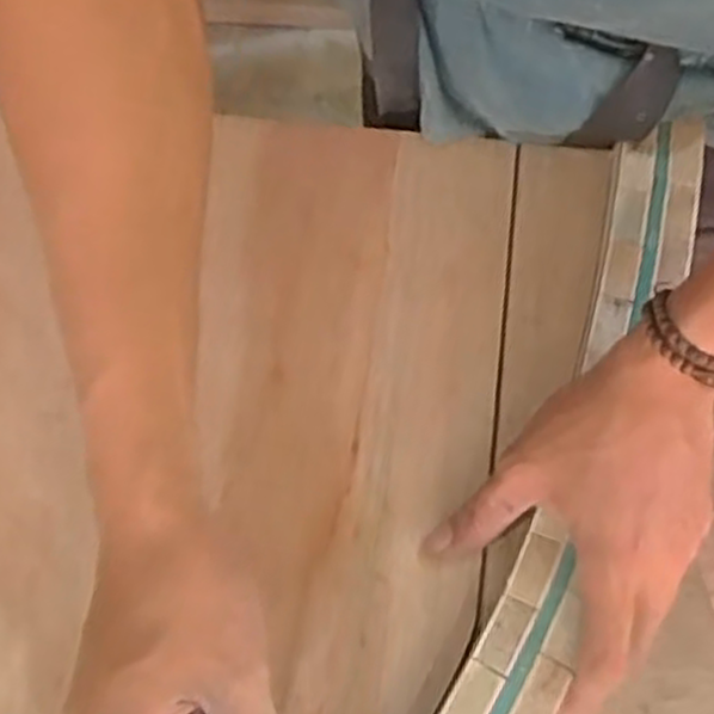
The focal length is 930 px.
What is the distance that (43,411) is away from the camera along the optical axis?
0.49 metres

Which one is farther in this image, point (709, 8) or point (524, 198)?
point (524, 198)

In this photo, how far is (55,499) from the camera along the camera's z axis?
467 mm

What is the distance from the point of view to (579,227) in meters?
0.49

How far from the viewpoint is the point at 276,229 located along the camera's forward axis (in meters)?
0.50

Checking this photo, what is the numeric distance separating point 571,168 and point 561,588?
234mm

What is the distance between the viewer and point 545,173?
507mm

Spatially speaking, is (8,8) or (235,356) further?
(235,356)

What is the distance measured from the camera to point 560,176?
0.51m

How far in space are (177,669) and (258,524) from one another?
0.378 feet

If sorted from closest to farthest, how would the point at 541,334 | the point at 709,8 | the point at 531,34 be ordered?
the point at 709,8, the point at 531,34, the point at 541,334

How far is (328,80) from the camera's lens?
5.357ft

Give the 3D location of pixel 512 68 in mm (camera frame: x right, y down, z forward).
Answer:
(73, -135, 429)

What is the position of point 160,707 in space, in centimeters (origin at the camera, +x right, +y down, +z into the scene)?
(-7.1, 12.7, 34.3)

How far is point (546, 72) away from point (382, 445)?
7.66 inches

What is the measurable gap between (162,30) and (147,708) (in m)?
0.25

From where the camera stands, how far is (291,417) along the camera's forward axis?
0.47 meters

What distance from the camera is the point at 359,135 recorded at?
0.52 meters

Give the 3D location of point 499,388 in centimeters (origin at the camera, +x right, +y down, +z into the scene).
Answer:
(7.2, 1.6, 46.5)

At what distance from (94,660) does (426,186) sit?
0.29 meters

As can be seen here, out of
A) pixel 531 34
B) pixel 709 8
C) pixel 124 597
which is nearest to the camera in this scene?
pixel 709 8

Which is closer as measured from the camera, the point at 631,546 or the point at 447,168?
the point at 631,546

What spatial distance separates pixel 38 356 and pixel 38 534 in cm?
9.4
